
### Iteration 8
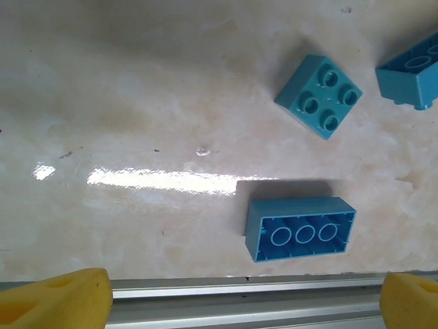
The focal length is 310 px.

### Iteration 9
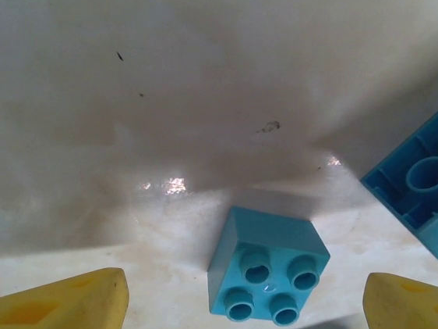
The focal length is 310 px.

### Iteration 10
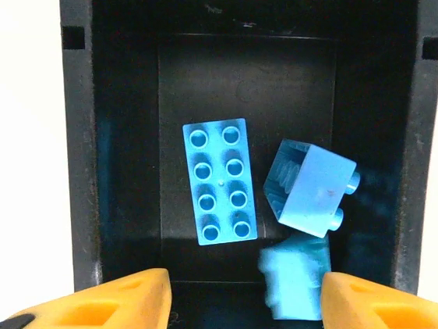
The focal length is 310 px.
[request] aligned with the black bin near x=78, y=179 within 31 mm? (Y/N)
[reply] N
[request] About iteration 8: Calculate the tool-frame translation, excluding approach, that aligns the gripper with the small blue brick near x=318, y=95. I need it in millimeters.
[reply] 37 mm right and 39 mm up to line up with the small blue brick near x=318, y=95.
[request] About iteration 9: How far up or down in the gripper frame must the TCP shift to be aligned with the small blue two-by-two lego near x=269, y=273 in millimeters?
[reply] Just 5 mm up.
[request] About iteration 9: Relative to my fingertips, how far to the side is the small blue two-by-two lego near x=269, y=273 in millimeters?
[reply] 7 mm right, more or less.
